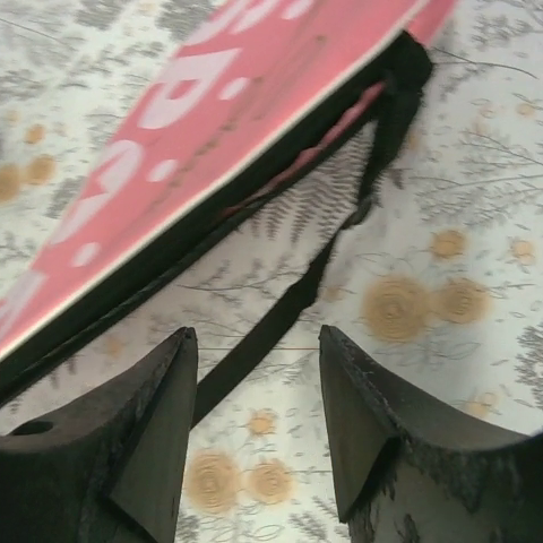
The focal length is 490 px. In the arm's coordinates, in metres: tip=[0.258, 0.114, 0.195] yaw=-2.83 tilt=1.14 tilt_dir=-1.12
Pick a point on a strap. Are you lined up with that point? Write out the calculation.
Strap: pixel (273, 317)
Where the gripper would land, going straight down: (346, 369)
Gap right in the picture: about -0.050 m
Gap up in the picture: about 0.037 m
Picture right, in the arm's axes = (cos(yaw), sin(yaw)) = (cos(-2.83), sin(-2.83)) = (-0.952, -0.307)
Picture up, in the arm's axes = (-sin(yaw), cos(yaw)) = (0.307, -0.952)
Move = gap right * picture right + gap up * picture up = -0.050 * (-0.952, -0.307) + 0.037 * (0.307, -0.952) = (0.059, -0.020) m
Goal = tip + move = (0.258, 0.114) + (0.059, -0.020) = (0.317, 0.094) m
Distance to move = sqrt(0.059^2 + (-0.020)^2) = 0.062 m
Lined up (within 0.02 m)? 0.062 >= 0.02, so no
